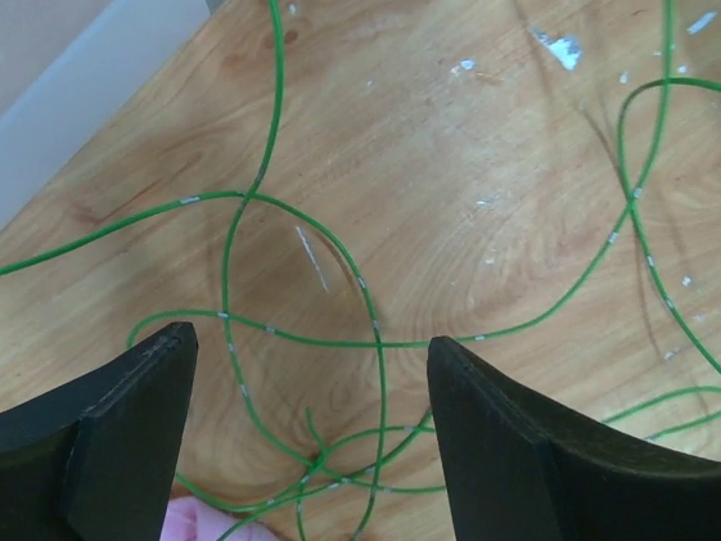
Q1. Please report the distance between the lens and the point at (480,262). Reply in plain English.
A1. Somewhere near 177 mm.

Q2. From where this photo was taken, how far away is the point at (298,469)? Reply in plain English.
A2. Maybe 183 mm.

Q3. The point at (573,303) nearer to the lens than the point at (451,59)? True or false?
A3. false

